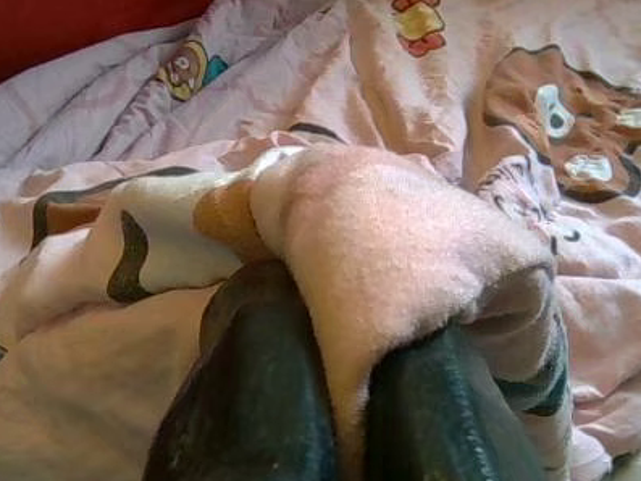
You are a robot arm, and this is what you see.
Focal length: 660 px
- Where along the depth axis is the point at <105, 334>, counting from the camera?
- around 0.127 metres
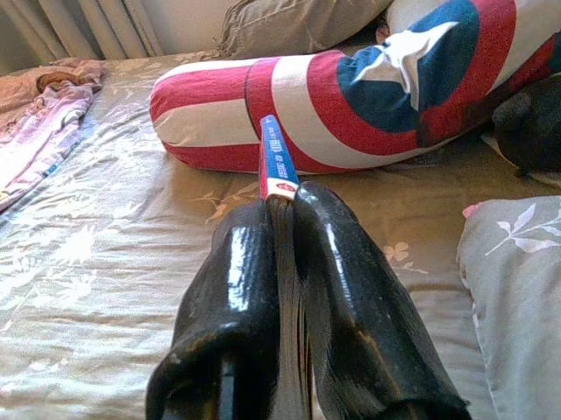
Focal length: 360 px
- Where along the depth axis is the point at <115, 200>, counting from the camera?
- around 0.721 metres
